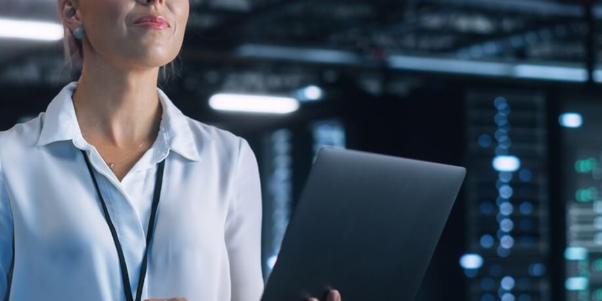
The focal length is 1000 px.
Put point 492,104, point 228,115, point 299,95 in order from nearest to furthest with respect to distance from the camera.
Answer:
1. point 492,104
2. point 228,115
3. point 299,95

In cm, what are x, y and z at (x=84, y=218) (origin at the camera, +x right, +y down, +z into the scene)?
(-27, 9, 125)

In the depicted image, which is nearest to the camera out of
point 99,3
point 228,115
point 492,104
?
point 99,3

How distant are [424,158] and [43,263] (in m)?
6.21

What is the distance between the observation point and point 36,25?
8.93 metres

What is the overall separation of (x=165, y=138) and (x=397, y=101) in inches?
249

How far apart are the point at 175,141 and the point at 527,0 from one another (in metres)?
11.3

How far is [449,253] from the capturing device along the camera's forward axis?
7.17m

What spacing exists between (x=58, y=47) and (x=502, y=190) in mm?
5925

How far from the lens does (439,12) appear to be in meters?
17.4

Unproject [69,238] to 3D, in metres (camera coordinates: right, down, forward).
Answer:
(-0.29, 0.11, 1.23)

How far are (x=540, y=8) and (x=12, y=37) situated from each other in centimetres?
657

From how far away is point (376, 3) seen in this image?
1533 centimetres

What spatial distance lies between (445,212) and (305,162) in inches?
244

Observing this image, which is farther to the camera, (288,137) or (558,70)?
(558,70)

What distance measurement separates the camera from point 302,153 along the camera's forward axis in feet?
24.6

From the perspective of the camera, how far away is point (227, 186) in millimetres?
1369

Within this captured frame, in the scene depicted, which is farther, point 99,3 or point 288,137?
point 288,137

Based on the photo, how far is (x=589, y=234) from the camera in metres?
7.63

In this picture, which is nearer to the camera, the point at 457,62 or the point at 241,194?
the point at 241,194

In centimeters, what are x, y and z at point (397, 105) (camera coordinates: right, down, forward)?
(72, -34, 761)

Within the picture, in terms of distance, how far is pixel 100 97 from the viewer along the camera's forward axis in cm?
136

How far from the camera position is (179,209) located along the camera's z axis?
51.3 inches
